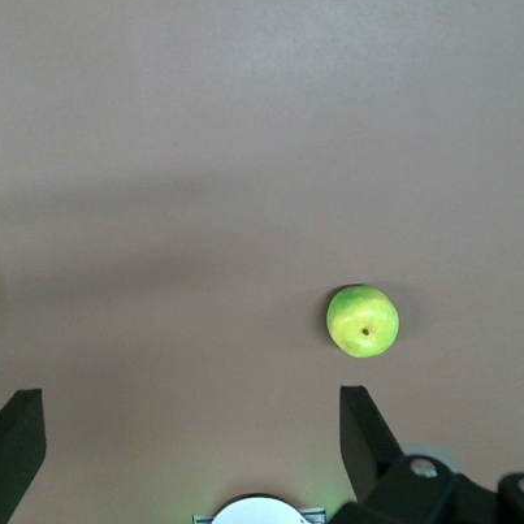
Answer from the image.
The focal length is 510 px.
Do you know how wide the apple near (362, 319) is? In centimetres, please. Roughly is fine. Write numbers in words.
Eight centimetres.

